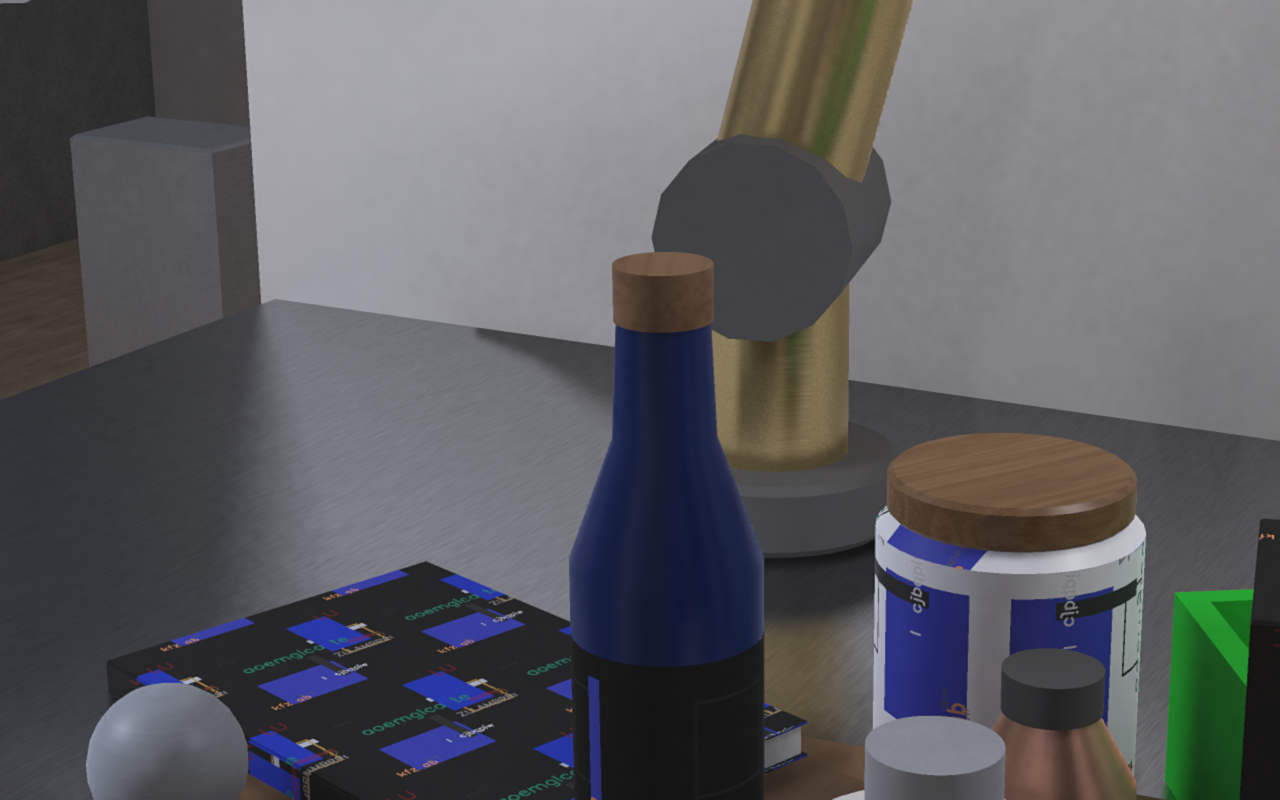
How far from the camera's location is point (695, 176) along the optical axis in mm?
1101

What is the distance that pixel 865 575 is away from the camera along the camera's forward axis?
3.659 ft

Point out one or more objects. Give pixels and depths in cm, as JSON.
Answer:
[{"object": "bottle", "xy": [666, 566], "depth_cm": 72.1}]

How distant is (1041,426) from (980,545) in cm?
56.1

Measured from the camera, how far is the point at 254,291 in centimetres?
253.1

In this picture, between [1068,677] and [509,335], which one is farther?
[509,335]

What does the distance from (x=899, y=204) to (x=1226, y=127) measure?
0.630 feet

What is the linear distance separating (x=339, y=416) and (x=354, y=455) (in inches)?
2.82

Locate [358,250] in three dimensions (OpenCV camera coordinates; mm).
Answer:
(-181, -96, 1567)

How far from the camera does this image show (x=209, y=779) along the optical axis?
33.40 inches

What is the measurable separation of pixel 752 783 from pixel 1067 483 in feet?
0.470

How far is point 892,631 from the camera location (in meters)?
0.804

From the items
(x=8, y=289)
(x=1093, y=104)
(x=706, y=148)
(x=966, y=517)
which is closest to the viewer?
(x=966, y=517)

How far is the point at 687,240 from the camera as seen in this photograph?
1111 millimetres

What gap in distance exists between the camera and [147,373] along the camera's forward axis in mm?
1449

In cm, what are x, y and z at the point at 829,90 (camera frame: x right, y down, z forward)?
(8.5, -13.8, 109.2)

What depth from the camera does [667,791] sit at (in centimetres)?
74.0

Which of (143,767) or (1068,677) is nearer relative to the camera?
(1068,677)
